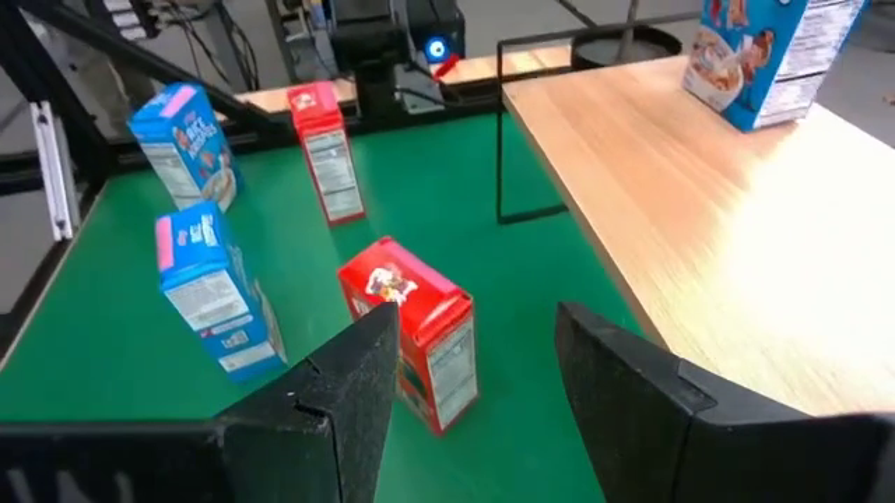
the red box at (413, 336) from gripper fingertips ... 4.9 inches
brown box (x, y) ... no brown box in this image
